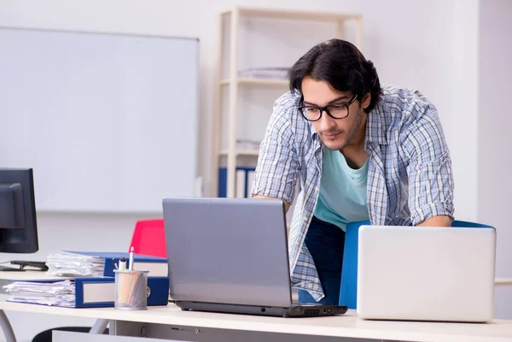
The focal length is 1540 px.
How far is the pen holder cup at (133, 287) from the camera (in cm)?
406.3
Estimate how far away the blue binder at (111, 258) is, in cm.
482.1
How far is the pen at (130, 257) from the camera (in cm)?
412.6
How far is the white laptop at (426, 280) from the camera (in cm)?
385.9
